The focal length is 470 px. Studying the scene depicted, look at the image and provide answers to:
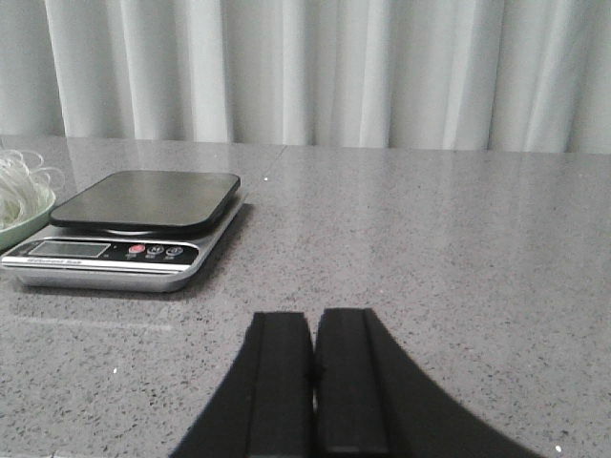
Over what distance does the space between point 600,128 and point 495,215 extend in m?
0.398

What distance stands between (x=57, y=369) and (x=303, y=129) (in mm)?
594

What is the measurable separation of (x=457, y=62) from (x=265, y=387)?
74.9cm

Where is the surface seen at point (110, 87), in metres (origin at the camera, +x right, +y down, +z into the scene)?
(-0.335, -0.228, 0.825)

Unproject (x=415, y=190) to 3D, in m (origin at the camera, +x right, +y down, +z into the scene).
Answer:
(0.137, -0.033, 0.570)

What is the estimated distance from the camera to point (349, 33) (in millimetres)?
736

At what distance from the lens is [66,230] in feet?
1.278

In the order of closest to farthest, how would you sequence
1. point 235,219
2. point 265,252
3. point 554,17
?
point 265,252 < point 235,219 < point 554,17

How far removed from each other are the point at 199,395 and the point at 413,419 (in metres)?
0.203

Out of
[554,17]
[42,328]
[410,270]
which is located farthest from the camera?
[554,17]

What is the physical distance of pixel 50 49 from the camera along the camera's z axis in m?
0.816

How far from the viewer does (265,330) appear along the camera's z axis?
0.316ft

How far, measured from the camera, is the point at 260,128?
0.818 metres

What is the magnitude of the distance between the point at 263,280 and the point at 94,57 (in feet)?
2.082

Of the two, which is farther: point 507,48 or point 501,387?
point 507,48

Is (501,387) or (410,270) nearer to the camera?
(501,387)

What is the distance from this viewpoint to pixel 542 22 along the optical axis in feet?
2.289

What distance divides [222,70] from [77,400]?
0.622 meters

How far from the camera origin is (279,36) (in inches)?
29.61

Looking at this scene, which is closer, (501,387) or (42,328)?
(501,387)

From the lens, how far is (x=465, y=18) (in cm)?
69.8

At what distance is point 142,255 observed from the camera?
34.8cm

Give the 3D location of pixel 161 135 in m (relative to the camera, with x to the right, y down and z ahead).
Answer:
(-0.249, -0.147, 0.835)
